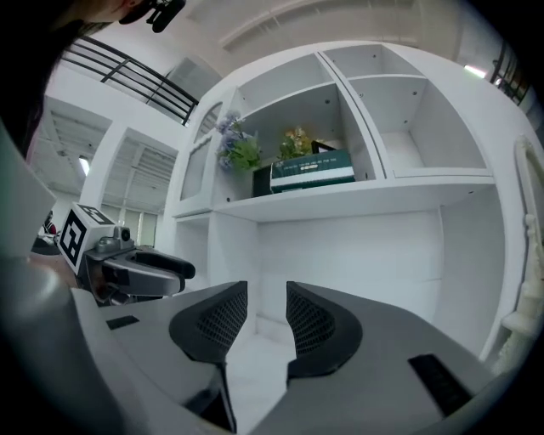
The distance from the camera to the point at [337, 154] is 21.1 cm.
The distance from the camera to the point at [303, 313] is 7.8 cm.
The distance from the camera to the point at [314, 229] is 44.7 cm.
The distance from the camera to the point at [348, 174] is 19.7 cm.
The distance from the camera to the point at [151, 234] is 484.0 cm.
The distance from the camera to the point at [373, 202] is 24.0 cm.
